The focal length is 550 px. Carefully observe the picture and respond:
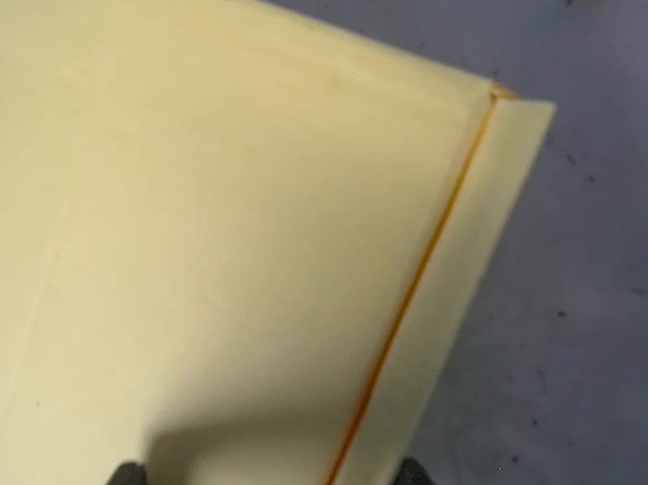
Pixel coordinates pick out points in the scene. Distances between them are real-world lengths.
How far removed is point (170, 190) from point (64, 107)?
29mm

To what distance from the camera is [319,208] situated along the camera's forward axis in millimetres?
88

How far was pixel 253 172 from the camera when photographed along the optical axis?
9.1cm

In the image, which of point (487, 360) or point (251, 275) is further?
point (487, 360)

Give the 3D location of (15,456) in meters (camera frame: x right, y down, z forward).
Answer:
(-0.061, 0.039, 0.107)

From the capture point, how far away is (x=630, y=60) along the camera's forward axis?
0.388 feet

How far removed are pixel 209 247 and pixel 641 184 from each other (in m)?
0.088

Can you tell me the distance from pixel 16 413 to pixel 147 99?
0.064 meters

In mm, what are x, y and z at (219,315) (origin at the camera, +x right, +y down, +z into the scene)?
(-18, 11, 94)

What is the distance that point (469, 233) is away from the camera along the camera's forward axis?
0.083m

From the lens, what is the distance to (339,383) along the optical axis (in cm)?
9.0

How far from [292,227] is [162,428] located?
0.135 ft

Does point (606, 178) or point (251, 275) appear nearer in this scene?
point (251, 275)

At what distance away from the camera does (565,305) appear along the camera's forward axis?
0.123 metres

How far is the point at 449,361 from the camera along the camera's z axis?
0.422 feet

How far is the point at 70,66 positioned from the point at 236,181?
1.64 inches

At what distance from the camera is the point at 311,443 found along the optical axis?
9.2 cm

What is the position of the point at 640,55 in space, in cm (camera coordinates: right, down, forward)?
(6.4, -3.7, 11.8)

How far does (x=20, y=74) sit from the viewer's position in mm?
103

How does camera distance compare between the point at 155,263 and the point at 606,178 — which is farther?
the point at 606,178

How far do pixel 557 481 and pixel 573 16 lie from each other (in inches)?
3.55
